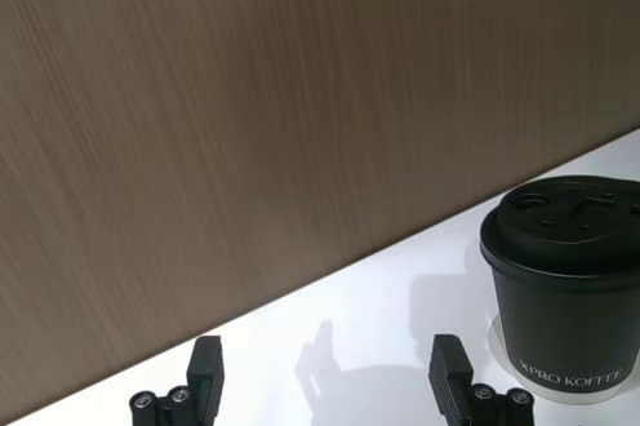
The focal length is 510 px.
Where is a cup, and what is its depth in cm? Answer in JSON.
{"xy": [577, 305], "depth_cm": 22.7}
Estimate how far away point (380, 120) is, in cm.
40.6
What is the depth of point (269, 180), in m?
0.381
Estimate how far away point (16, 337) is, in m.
0.341
